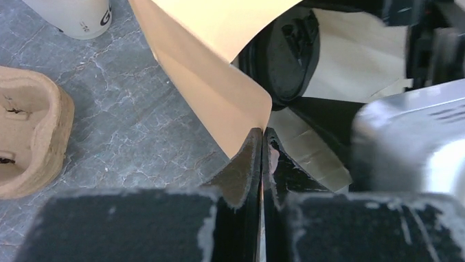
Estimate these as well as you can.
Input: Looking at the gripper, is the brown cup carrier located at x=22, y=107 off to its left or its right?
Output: Hmm, left.
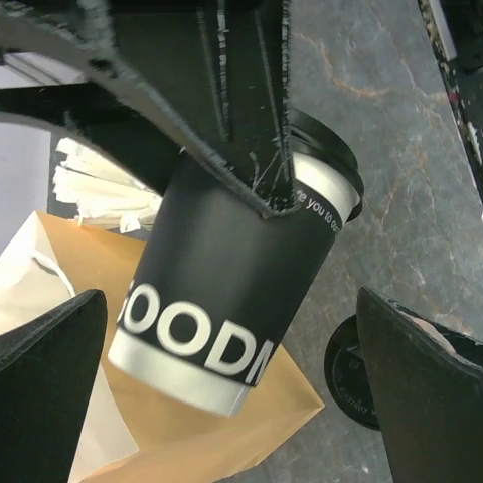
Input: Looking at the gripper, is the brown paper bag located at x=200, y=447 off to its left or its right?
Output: Hmm, left.
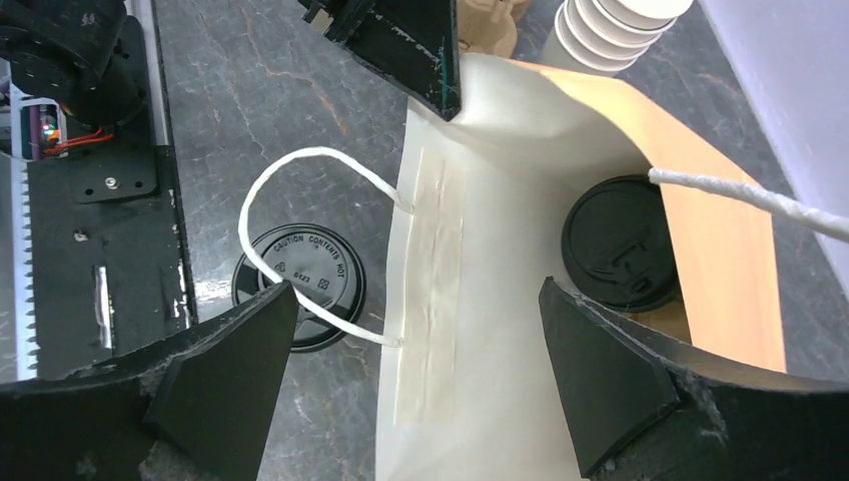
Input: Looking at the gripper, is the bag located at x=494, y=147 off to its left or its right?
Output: Hmm, right.
